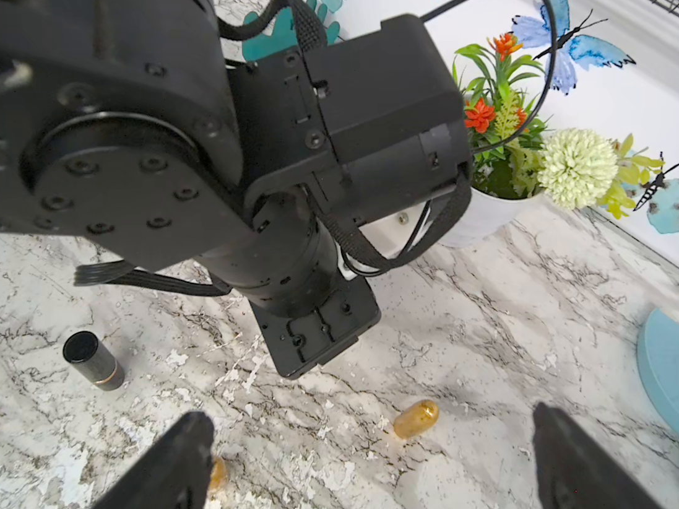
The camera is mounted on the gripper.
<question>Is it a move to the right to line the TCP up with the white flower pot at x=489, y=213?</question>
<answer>Yes.</answer>
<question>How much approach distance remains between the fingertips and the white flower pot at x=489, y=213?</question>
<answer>About 27.8 centimetres.</answer>
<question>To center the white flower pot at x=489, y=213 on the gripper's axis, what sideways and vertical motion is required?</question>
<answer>Right 11.5 centimetres / down 9.5 centimetres.</answer>
